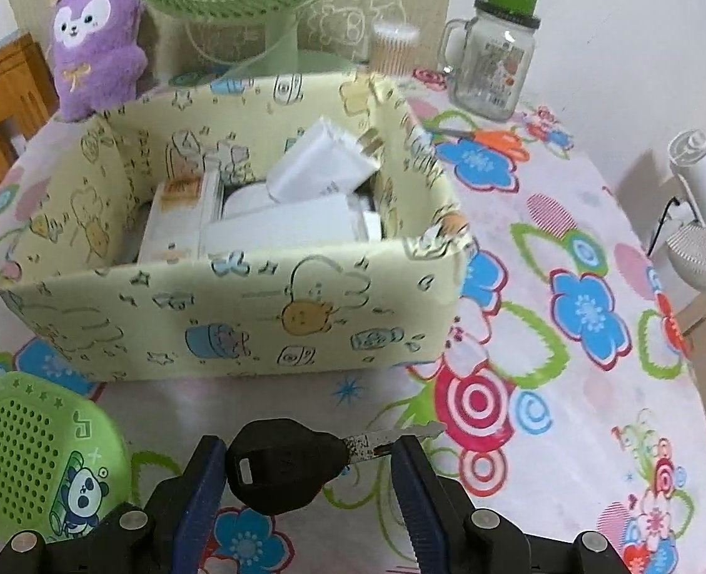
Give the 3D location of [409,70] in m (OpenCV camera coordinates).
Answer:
(0.076, -0.273, 0.426)

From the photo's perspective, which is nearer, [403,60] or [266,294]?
[266,294]

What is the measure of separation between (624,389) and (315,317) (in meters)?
0.229

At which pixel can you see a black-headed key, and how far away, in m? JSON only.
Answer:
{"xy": [286, 473], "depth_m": 0.109}

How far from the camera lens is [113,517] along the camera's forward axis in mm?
61

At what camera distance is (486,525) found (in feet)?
0.224

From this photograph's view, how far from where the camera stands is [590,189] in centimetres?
35.7

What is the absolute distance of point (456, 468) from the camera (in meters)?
0.184

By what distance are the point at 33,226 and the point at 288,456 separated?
159mm

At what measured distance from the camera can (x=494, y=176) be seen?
1.104 ft

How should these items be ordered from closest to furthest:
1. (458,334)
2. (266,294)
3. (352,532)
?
1. (266,294)
2. (352,532)
3. (458,334)

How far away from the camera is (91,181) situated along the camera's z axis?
7.36 inches

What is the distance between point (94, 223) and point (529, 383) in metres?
0.281

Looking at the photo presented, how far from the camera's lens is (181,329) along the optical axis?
147 millimetres

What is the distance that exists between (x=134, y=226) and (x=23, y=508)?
0.682ft

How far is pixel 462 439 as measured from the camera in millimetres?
194

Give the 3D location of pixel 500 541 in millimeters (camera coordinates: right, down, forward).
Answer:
(33, 51, 63)

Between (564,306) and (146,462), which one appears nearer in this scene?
(146,462)
